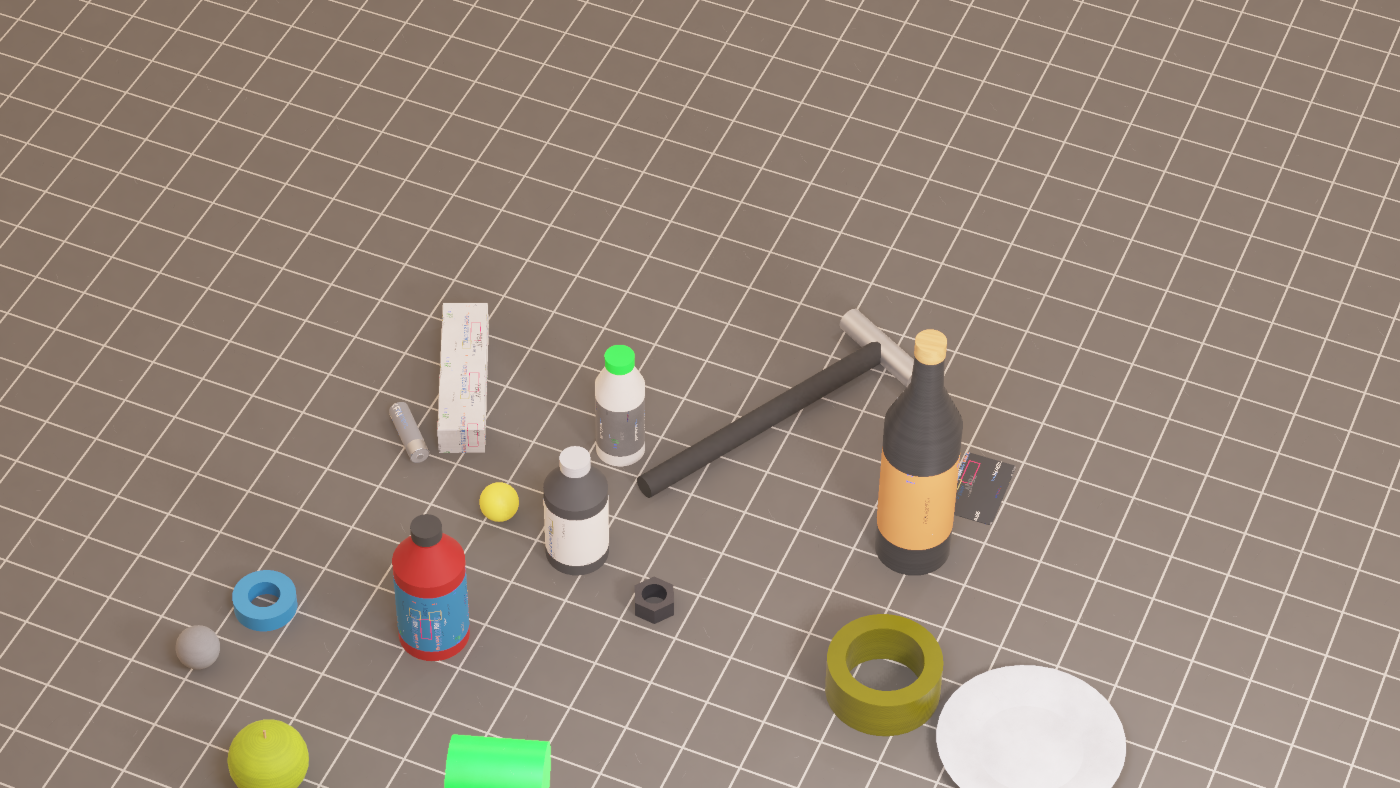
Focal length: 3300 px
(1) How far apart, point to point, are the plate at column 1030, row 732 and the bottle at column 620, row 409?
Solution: roughly 0.53m
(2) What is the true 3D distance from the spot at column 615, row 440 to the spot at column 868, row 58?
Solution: roughly 0.69m
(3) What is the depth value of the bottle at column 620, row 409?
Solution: roughly 3.33m
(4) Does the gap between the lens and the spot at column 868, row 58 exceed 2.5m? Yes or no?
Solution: yes
